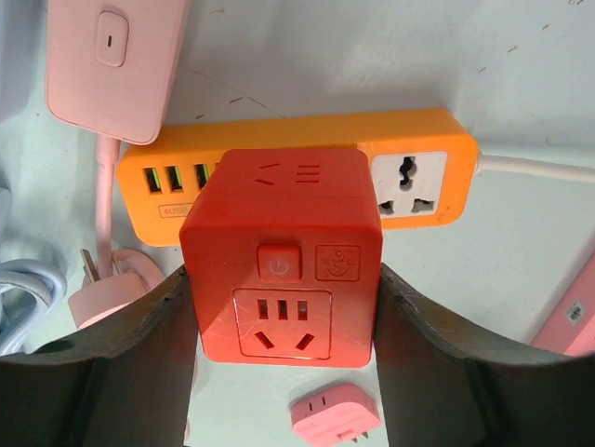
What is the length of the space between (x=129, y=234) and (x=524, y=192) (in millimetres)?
225

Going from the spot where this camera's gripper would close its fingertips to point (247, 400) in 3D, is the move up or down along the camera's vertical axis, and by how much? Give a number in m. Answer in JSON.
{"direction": "down", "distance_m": 0.126}

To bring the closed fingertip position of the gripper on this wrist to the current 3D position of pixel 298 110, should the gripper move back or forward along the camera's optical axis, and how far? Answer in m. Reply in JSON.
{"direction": "forward", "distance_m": 0.042}

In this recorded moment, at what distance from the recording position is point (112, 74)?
14.9 cm

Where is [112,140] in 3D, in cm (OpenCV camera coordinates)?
(-8.0, -3.6, 17.2)

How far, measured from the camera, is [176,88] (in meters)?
0.181

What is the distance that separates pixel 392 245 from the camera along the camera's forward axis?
0.795 feet

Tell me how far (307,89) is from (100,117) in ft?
0.295

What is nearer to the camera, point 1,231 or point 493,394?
point 493,394

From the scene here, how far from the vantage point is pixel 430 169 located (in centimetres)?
18.0

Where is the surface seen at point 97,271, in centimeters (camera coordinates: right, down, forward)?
(-10.5, 2.5, 20.8)

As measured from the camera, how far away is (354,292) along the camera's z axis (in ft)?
0.396

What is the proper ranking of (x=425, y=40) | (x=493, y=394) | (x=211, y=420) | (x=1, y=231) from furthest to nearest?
(x=211, y=420)
(x=1, y=231)
(x=425, y=40)
(x=493, y=394)

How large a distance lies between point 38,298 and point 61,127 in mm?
95

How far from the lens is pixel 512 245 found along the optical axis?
0.250 metres

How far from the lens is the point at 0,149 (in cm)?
19.1

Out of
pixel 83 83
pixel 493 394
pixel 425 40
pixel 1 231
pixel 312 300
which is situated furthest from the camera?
pixel 1 231

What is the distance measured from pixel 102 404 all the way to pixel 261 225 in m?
0.058

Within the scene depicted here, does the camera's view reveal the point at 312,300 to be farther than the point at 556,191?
No

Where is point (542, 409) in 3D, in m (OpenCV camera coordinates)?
(0.032, 0.024, 0.052)

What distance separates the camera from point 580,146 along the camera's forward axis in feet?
0.700

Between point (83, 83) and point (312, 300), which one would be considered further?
point (83, 83)

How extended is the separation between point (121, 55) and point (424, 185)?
136 millimetres

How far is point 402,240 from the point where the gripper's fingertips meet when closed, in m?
0.113

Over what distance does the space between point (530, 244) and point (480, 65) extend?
0.408ft

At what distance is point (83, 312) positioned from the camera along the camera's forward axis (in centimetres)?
18.9

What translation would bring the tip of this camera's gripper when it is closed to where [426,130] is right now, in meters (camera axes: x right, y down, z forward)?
(0.059, -0.060, 0.025)
